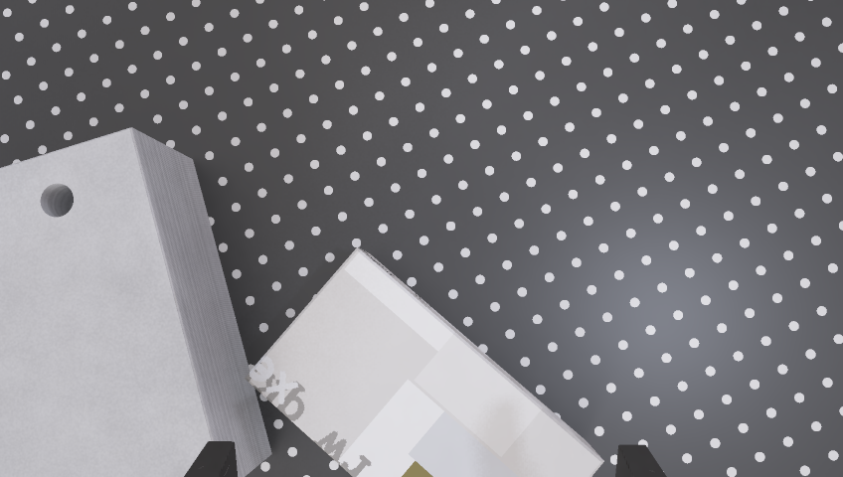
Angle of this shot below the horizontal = 84 deg
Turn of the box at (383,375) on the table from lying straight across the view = 41 deg
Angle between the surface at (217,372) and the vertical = 0 deg
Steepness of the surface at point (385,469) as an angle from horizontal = 0 deg
